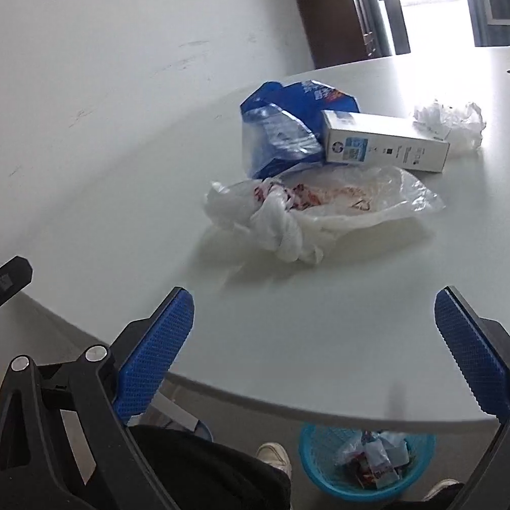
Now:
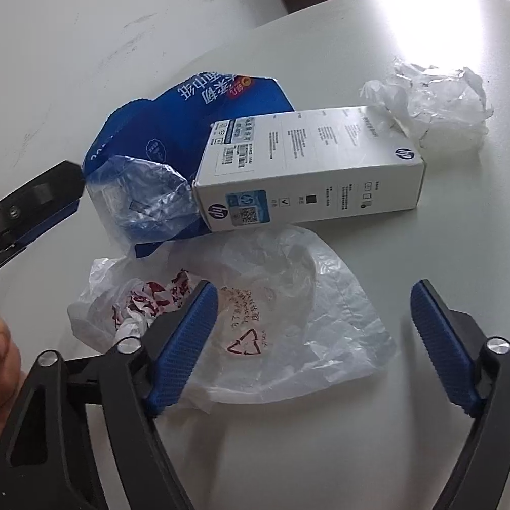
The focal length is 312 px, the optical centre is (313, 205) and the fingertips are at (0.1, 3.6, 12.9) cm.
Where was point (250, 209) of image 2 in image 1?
[356, 150]
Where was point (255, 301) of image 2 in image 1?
[363, 190]
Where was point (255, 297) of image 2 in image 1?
[362, 189]
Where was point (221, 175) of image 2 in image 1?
[344, 127]
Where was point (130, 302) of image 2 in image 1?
[270, 187]
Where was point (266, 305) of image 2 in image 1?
[370, 190]
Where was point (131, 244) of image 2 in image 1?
[273, 158]
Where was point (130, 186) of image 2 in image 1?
[278, 125]
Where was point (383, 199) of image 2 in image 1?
[425, 161]
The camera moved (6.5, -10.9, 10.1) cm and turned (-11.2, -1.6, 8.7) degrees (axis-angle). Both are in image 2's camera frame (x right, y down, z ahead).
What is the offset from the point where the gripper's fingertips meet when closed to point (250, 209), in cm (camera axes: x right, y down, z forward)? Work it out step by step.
In image 1: (356, 150)
Lens distortion: small
Without the rotation = (356, 150) rotated by (11.2, 1.6, -8.7) degrees = (353, 77)
Shift in y = 77 - 209 = -132 px
Pixels from centre = 77 - 205 = -128 px
Depth = (focal length * move down - pixels from centre * move ahead) / shift = (312 * (-10.9) - (-128) * 10.1) / (-132) = (-3400.8 - (-1292.8)) / (-132) = -2108 / (-132) = 16.0 cm
Right of the camera = (x - centre x) * depth / focal length = (250 - 313) * 16.0 / 312 = -3.2 cm
Down from the camera = (y - centre y) * depth / focal length = (209 - 205) * 16.0 / 312 = 0.2 cm
From the fingertips = (right, down, depth) - fingertips = (-3.2, 0.2, 16.0) - (0.1, 3.6, 12.9) = (-3.3, -3.4, 3.1) cm
If I closed now, would that point be between the fingertips? no
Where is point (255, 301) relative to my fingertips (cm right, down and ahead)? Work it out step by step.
In image 1: (363, 190)
Lens distortion: small
Without the rotation = (363, 190) rotated by (11.2, 1.6, -8.7) degrees = (366, 119)
Shift in y = 119 - 301 = -182 px
Pixels from centre = 119 - 205 = -86 px
Depth = (focal length * move down - pixels from centre * move ahead) / shift = (312 * (-10.9) - (-86) * 10.1) / (-182) = (-3400.8 - (-868.6)) / (-182) = -2532.2 / (-182) = 13.9 cm
Right of the camera: about -2.7 cm
Down from the camera: about 4.5 cm
From the fingertips = (right, down, depth) - fingertips = (-2.7, 4.5, 13.9) - (0.1, 3.6, 12.9) = (-2.8, 0.9, 1.0) cm
If I closed now, would that point be between the fingertips? maybe
